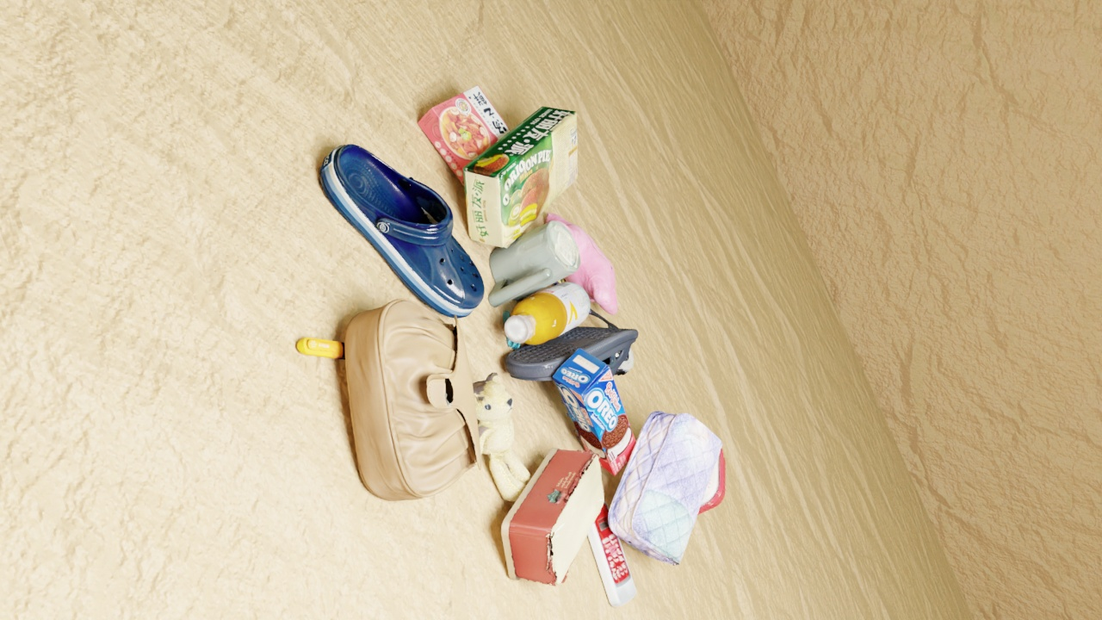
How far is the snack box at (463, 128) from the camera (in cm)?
113.3
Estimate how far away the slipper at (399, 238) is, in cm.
94.2
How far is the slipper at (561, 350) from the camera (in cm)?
111.8
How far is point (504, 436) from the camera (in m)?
0.905
